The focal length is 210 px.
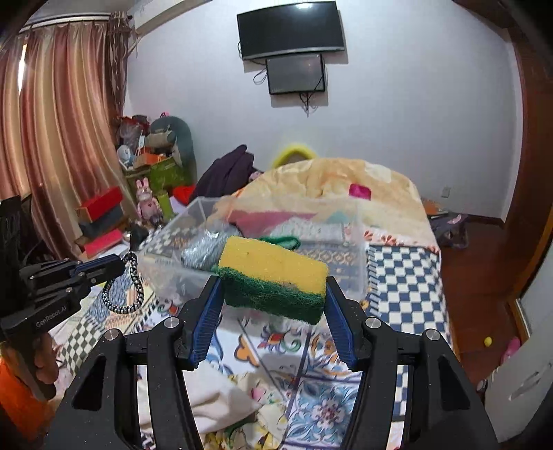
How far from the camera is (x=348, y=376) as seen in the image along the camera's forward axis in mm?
157

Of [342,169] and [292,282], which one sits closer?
[292,282]

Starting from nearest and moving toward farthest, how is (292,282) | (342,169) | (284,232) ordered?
(292,282)
(284,232)
(342,169)

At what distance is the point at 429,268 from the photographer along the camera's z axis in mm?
238

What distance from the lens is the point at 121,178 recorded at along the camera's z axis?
1481 millimetres

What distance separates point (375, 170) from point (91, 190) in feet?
6.611

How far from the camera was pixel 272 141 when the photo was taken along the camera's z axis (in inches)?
61.51

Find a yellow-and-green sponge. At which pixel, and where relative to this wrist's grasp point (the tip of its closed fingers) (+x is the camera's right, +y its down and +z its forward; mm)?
[273,273], offset (1, -13, -18)

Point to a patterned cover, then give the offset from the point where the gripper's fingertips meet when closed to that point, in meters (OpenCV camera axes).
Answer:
(403,276), offset (0.177, 0.026, 0.111)

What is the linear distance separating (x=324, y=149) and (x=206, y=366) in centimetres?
157.7

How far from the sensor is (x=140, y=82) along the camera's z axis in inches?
57.88

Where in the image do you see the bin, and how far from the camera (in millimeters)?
[358, 255], 196 millimeters

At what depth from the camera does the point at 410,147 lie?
4.129ft

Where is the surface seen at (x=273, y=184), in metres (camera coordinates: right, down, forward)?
(0.016, -0.181, 0.854)

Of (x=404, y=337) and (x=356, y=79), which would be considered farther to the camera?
(x=356, y=79)

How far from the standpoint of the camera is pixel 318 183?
2.572ft

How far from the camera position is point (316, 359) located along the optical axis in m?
0.177

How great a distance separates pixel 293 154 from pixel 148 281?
1489 mm

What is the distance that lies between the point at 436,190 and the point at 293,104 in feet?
4.390

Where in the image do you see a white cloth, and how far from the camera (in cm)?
[215, 398], 12.2 cm

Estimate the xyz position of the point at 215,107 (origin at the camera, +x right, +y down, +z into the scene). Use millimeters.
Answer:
(-448, -994, 1508)
